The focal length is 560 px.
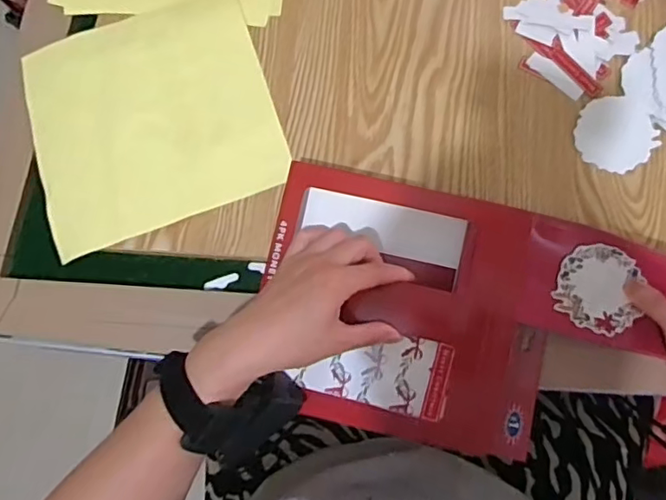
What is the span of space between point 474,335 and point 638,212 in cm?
17.7

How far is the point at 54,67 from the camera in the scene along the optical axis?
516 millimetres

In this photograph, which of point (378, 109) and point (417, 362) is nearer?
point (417, 362)

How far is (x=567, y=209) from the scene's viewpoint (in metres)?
0.452

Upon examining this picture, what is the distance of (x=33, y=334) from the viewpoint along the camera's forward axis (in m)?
0.497

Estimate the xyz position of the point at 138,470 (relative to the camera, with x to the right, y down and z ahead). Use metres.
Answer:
(-0.116, 0.133, 0.387)

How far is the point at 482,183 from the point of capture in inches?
18.37

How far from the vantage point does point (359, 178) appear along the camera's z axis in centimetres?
46.7

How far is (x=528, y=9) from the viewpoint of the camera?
19.14 inches

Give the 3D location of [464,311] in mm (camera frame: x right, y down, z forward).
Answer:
(104, 46, 430)

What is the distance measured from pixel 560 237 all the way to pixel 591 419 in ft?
0.923

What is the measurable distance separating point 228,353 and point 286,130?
0.663ft

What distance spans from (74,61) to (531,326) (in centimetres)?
44.9

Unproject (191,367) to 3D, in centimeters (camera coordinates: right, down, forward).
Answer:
(-8.7, 7.3, 39.1)

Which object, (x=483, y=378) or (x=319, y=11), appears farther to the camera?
(x=319, y=11)

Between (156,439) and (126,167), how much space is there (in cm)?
22.3

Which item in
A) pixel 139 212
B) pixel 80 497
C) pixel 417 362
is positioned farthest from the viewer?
pixel 139 212

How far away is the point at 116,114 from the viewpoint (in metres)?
0.499

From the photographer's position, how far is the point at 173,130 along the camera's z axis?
0.494 meters

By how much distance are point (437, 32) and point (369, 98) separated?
9.4cm

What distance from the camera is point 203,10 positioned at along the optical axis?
1.718 ft

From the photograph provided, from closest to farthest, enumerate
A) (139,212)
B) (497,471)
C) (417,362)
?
(417,362)
(139,212)
(497,471)
